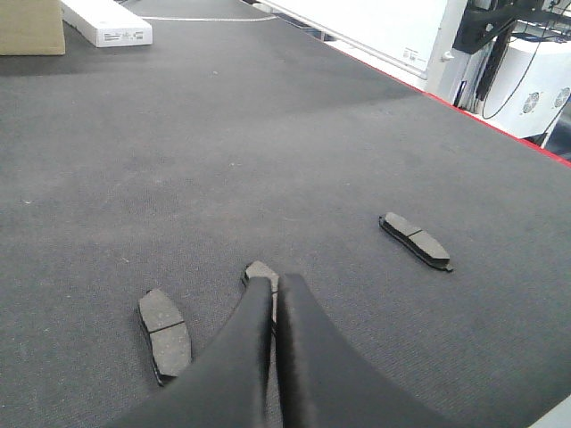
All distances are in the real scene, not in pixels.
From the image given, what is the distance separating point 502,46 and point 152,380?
1.739 m

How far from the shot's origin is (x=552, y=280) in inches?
21.49

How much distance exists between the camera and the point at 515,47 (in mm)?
1668

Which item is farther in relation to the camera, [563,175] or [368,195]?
[563,175]

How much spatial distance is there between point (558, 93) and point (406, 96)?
125.5 cm

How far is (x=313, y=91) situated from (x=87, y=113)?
1.583 feet

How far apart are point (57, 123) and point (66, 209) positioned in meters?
0.241

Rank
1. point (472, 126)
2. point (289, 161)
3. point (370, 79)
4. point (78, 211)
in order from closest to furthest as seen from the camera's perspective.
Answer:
point (78, 211), point (289, 161), point (472, 126), point (370, 79)

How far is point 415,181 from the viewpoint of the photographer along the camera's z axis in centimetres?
70.6

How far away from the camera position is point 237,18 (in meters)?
1.482

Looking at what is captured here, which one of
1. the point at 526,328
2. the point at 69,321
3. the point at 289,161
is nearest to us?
the point at 69,321

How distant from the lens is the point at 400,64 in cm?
117.8

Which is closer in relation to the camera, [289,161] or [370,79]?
[289,161]

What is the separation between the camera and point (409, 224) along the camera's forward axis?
1.897 feet

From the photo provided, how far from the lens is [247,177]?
64.4 cm

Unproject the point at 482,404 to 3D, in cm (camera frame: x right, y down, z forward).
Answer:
(18.3, 18.6, 39.1)

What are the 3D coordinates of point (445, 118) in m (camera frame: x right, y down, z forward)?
(0.371, -0.166, 0.961)

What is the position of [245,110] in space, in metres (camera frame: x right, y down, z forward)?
(-0.056, -0.163, 0.853)

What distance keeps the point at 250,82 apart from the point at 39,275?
0.661 metres

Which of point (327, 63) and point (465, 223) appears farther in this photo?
point (327, 63)

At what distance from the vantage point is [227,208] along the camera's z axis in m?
0.575

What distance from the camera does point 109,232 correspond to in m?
0.505

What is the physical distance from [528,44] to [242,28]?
1.143 metres
